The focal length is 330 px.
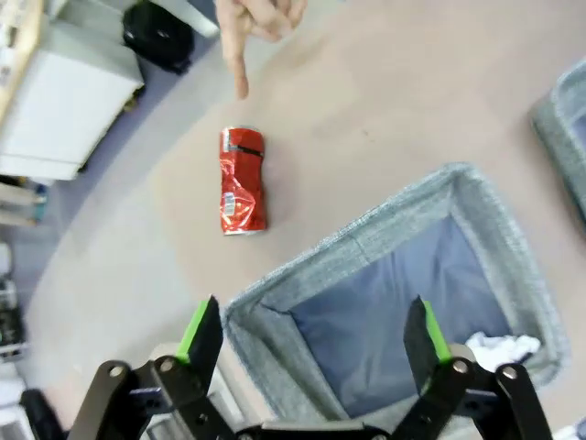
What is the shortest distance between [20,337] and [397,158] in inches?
180.62

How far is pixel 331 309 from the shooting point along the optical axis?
361mm

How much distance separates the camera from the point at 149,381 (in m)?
0.087

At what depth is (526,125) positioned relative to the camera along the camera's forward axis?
0.274 metres

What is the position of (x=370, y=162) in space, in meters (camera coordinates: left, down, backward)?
(-0.080, -0.067, -0.351)

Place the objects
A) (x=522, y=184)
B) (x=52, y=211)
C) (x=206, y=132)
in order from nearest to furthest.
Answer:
(x=522, y=184)
(x=206, y=132)
(x=52, y=211)

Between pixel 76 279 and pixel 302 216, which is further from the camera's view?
pixel 76 279

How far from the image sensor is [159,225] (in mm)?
1728

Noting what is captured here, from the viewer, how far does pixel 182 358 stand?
9.5 centimetres

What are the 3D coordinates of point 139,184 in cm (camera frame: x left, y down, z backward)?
(92.8, -23.6, -181.4)

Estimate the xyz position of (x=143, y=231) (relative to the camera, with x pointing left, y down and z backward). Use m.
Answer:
(0.886, 0.039, -1.790)

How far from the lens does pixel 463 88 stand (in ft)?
0.994

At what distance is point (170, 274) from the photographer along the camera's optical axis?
169.4cm

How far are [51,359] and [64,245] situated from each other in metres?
1.351

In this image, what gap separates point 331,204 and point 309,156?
0.064 meters

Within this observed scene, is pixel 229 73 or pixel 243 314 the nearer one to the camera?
pixel 243 314

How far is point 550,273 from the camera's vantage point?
26.3cm

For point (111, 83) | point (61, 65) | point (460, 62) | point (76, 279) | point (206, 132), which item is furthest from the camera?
point (76, 279)

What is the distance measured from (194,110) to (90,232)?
1.212 m

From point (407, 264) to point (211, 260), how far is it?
10.30 inches

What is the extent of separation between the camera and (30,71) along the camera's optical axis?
1.186 m

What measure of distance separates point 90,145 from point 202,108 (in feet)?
3.305

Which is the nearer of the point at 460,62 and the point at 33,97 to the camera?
the point at 460,62
